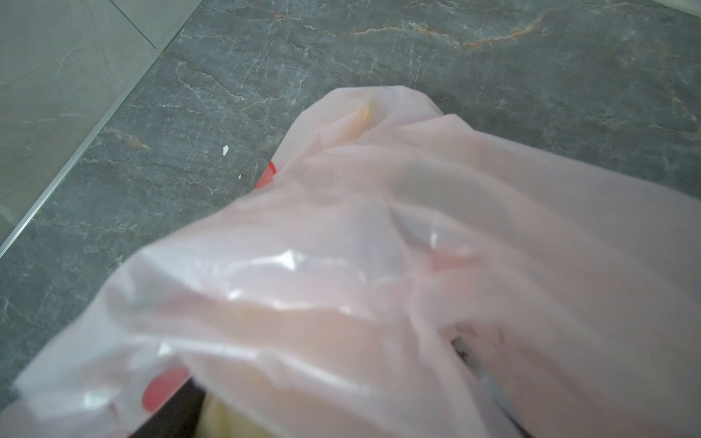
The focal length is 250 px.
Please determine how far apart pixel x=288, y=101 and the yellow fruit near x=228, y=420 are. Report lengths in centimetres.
approx. 25.1cm

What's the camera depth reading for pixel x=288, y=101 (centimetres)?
approx. 25.7cm

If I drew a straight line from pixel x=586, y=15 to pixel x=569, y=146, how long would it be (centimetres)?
approx. 12.4cm

